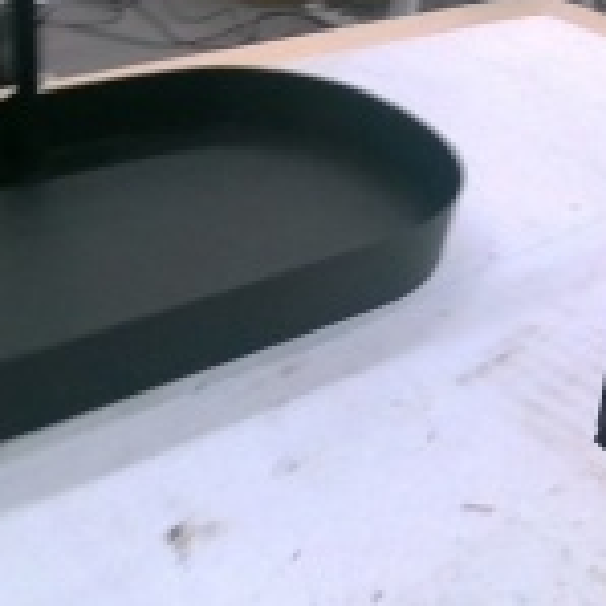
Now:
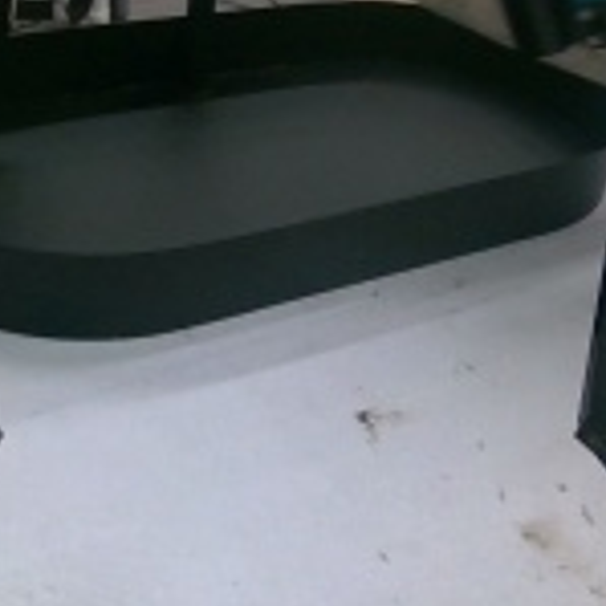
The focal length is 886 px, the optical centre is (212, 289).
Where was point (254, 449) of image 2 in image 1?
[54, 583]
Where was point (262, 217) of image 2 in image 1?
[89, 309]
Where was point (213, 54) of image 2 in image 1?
[47, 131]
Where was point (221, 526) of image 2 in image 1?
out of view
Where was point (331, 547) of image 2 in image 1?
out of view
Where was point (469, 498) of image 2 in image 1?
out of view
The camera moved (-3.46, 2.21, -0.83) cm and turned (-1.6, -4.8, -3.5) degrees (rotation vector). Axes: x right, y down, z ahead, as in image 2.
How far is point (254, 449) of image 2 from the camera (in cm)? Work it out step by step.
In image 1: (54, 583)
Lens distortion: small
With the camera's turn undone = (54, 583) rotated by (1.6, 4.8, 3.5) degrees = (114, 545)
Parallax in x = 114 − 254 = -140 px
Pixels from centre = 114 − 212 = -98 px
Depth = (focal length × move right − pixels from centre × move ahead) ÷ parallax = (886 × (-3.46) − (-98) × (-0.83)) ÷ (-140) = (-3065.56 − 81.34) ÷ (-140) = -3146.9 ÷ (-140) = 22.5 cm
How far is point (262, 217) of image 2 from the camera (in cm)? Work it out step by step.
In image 1: (89, 309)
Lens distortion: small
With the camera's turn undone = (89, 309) rotated by (1.6, 4.8, 3.5) degrees = (164, 279)
Parallax in x = 164 − 262 = -98 px
Pixels from centre = 164 − 212 = -48 px
Depth = (focal length × move right − pixels from centre × move ahead) ÷ parallax = (886 × (-3.46) − (-48) × (-0.83)) ÷ (-98) = (-3065.56 − 39.84) ÷ (-98) = -3105.4 ÷ (-98) = 31.7 cm
